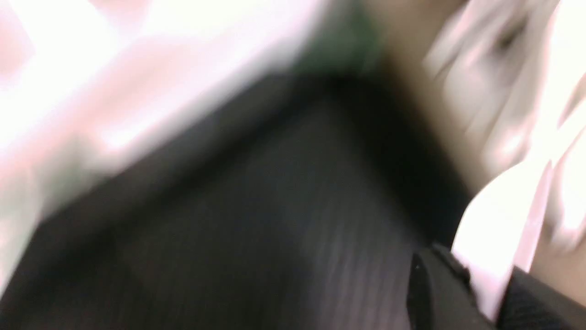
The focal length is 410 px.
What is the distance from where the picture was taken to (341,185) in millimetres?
293

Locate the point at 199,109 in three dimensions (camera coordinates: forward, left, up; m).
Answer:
(0.293, 0.072, 0.044)

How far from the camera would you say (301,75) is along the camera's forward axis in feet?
0.98

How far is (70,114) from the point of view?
28.9 centimetres

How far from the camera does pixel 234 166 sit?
0.29m

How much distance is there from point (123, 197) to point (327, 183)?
138 mm

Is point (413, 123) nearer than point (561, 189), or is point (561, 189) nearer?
point (561, 189)

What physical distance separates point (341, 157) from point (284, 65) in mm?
78

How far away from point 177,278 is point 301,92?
154 mm

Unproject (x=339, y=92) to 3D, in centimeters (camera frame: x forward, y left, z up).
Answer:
(30.2, -2.8, 5.8)

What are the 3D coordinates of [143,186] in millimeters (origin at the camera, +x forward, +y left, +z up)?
(282, 107, -9)

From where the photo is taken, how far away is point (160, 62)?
0.977ft

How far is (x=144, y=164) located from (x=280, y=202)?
96 millimetres

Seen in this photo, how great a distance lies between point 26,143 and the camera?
286 mm

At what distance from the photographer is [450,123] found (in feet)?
0.95

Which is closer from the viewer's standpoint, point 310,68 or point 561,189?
point 561,189

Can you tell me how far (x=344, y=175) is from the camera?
294 millimetres

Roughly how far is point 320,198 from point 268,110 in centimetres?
7.3

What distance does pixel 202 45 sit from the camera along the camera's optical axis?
301 millimetres

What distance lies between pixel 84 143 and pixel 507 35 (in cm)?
30.2
